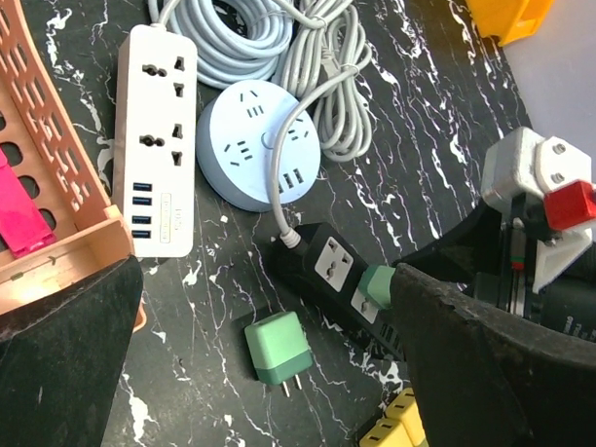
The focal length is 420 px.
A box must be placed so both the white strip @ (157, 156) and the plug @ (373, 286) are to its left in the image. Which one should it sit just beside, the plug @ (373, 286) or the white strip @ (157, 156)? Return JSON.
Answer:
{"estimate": "the plug"}
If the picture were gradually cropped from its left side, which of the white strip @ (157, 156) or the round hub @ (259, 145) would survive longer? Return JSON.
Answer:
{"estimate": "the round hub"}
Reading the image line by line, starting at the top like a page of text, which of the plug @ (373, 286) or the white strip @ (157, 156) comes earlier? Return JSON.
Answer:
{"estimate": "the white strip"}
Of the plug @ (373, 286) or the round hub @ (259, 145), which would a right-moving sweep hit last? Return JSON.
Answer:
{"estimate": "the plug"}
